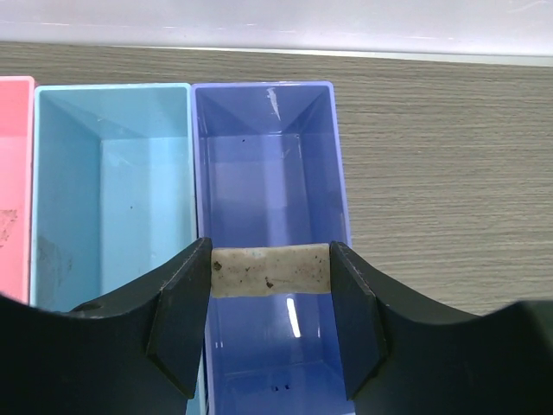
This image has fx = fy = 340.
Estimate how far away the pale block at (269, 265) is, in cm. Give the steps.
Actual size ≈ 1.9 cm
Opposite edges: (269, 247), (271, 295)
Apparent size = √((271 - 269)² + (295 - 247)²) = 48 px
Distance from the camera = focal length · actual size / apparent size = 340 · 1.9 / 48 = 13.5 cm
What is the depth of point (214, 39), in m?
0.26
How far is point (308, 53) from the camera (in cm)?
26.0
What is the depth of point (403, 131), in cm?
25.8
